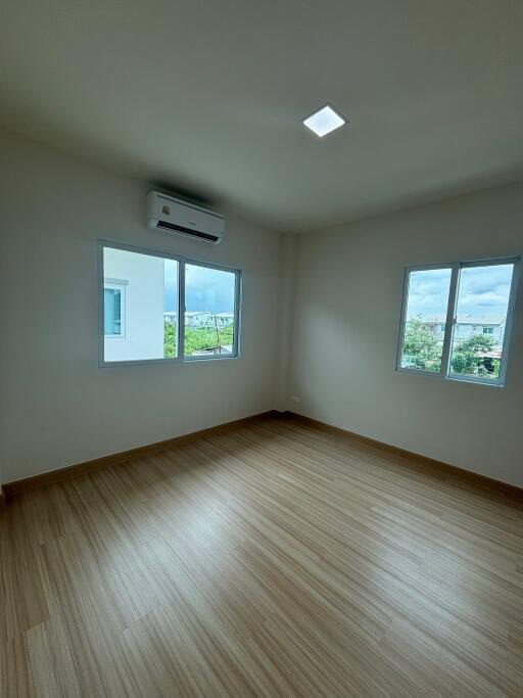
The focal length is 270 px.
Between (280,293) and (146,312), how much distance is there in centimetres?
201

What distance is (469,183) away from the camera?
2391 mm

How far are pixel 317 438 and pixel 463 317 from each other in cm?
210

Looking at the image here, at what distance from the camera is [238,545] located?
68.0 inches

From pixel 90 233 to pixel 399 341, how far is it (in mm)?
3269

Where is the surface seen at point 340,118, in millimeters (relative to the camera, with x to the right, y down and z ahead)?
(491, -1432, 1674)

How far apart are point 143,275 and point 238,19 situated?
2.07 meters

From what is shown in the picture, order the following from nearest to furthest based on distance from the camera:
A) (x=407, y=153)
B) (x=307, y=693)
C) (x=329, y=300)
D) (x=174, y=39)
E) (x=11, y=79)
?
(x=307, y=693)
(x=174, y=39)
(x=11, y=79)
(x=407, y=153)
(x=329, y=300)

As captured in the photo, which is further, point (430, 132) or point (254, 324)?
point (254, 324)

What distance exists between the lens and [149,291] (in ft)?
9.32

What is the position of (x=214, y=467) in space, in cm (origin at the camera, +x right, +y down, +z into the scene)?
(-47, 117, 266)

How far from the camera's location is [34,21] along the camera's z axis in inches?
48.1

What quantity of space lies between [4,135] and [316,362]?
12.0 feet

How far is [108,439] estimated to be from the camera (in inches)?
102

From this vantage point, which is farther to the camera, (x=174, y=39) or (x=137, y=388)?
(x=137, y=388)

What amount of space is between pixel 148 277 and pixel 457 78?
2.68 meters

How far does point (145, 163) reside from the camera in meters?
2.29

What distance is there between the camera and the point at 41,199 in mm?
2105

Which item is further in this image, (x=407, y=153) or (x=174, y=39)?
(x=407, y=153)

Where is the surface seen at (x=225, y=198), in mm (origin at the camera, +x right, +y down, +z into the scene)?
(-394, -1630, 2928)

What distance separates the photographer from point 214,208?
315cm

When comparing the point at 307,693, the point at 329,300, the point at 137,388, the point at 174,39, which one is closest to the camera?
the point at 307,693

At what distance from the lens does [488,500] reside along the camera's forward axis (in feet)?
7.63
